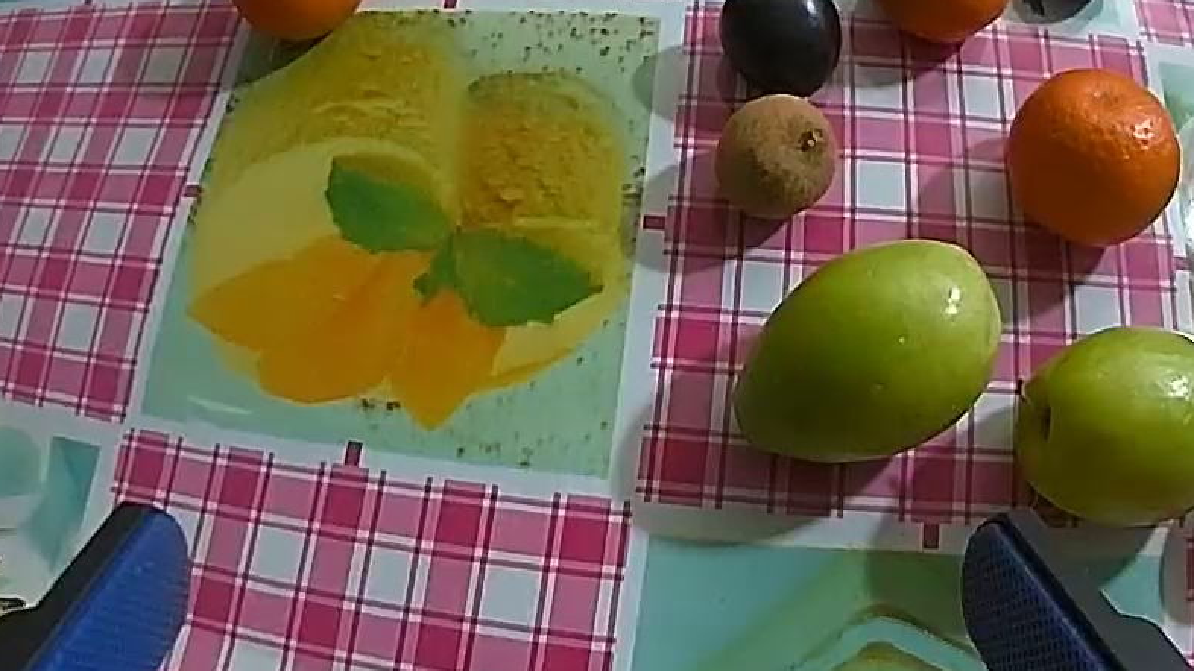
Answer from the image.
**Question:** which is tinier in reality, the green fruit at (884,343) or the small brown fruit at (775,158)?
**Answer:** small brown fruit

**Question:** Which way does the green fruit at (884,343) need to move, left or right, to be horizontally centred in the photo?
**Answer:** left

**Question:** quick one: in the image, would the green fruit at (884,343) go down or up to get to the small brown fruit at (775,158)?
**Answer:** up

